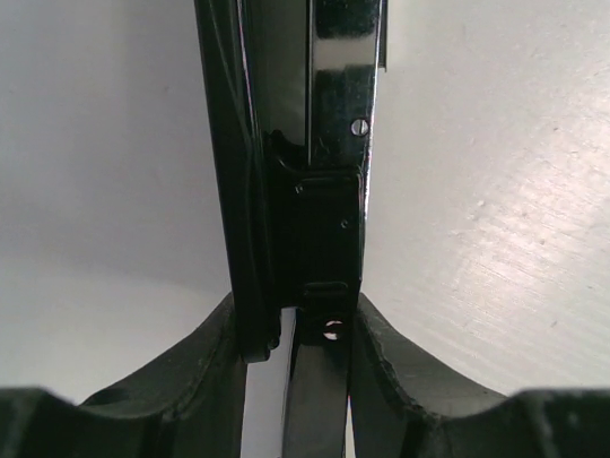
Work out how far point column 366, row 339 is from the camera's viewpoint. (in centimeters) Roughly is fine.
around 11cm
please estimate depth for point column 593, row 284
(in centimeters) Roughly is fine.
around 15cm
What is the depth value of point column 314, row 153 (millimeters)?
around 106mm
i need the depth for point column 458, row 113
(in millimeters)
around 128mm
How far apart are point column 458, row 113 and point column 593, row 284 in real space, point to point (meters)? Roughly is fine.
around 0.07m
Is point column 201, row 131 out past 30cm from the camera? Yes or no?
no
